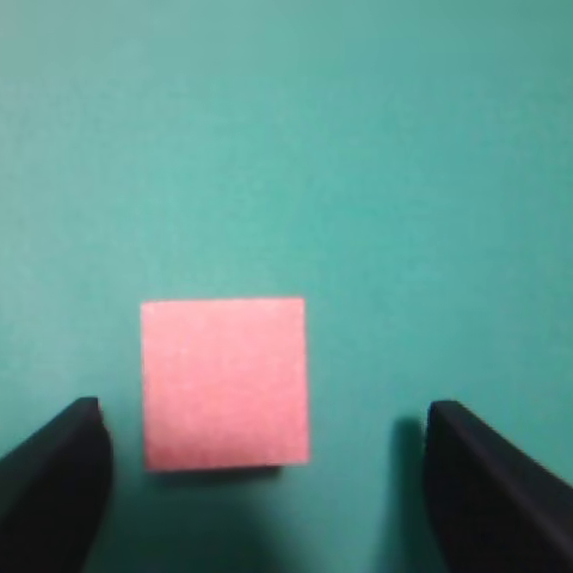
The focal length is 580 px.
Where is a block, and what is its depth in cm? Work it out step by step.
Pixel: (222, 361)
Edge pixels: (222, 300), (227, 467)
Apparent span = sqrt((227 - 222)**2 + (467 - 300)**2) = 167 px
True span ~ 3.0 cm
Distance = focal length * true span / apparent span = 580 * 3.0 / 167 = 10.4 cm
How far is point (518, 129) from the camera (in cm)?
14.7
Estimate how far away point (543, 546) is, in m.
0.07
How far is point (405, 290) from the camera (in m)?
0.14
